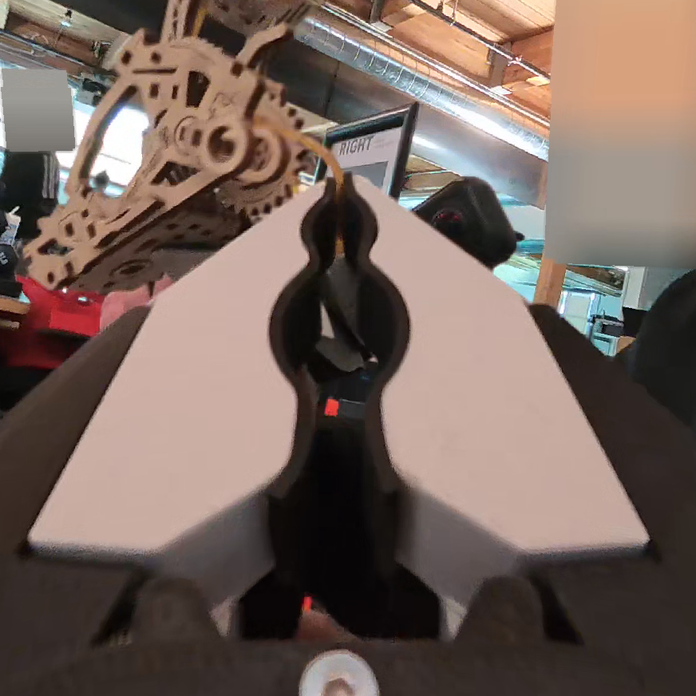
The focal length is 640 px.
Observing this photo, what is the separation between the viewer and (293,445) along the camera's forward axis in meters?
0.076

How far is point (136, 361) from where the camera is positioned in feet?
0.282

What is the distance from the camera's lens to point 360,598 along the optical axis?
1.294ft

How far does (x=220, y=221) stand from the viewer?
0.178 metres

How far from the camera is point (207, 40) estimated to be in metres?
0.167

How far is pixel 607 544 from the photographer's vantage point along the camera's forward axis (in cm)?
6.8

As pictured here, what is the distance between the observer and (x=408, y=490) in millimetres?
72
